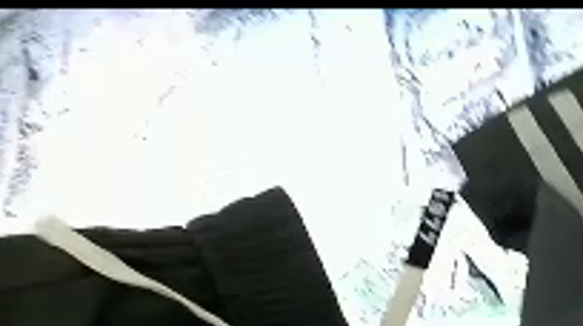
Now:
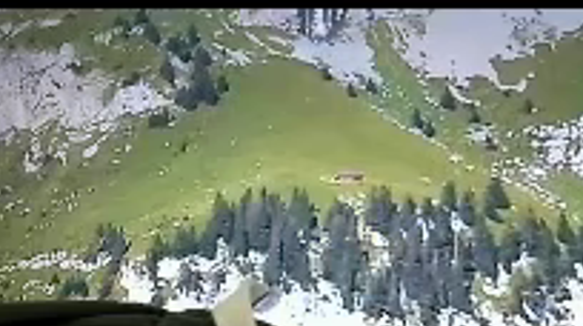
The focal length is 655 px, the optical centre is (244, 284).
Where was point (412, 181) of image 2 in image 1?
out of view
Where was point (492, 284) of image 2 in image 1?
out of view
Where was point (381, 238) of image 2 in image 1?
out of view
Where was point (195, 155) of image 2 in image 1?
out of view
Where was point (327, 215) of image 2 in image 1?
out of view
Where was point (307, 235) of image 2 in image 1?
out of view
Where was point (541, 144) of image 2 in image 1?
out of view
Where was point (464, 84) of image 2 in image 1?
out of view
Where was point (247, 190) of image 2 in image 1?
out of view
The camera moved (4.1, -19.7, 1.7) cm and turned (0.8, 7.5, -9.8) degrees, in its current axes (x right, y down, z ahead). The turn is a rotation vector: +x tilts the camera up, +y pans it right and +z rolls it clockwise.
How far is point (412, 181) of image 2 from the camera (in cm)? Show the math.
Match in image 1: out of view, so can't triangulate
Depth by eye ≈ 37.4 cm
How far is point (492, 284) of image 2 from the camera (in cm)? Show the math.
Match in image 1: out of view, so can't triangulate
Depth by eye ≈ 35.1 cm
